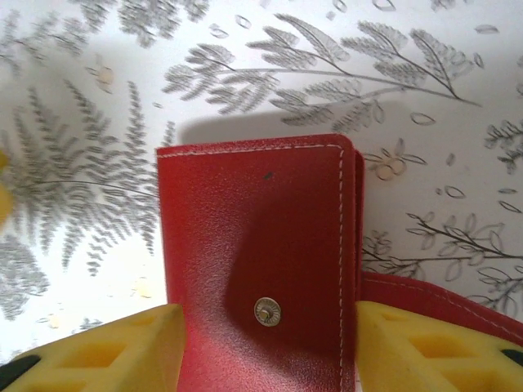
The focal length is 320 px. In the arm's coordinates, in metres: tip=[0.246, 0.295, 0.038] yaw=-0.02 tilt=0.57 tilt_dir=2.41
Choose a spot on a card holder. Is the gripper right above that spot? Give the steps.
Card holder: pixel (257, 246)
Spot straight below the gripper: (272, 312)
Gap right in the picture ≈ -0.004 m
Gap up in the picture ≈ 0.021 m
Picture right, in the arm's axes = (cos(yaw), sin(yaw)) = (cos(-0.02), sin(-0.02)) = (1.000, -0.020)
Picture up, in the arm's axes = (-sin(yaw), cos(yaw)) = (0.020, 1.000)
Move = gap right × picture right + gap up × picture up = -0.004 × (1.000, -0.020) + 0.021 × (0.020, 1.000) = (-0.004, 0.021) m
Goal = tip + move = (0.246, 0.295) + (-0.004, 0.021) = (0.242, 0.316) m
Distance to move = √((-0.004)² + 0.021²) = 0.021 m
Lined up (within 0.02 m)? 0.021 ≥ 0.02, so no
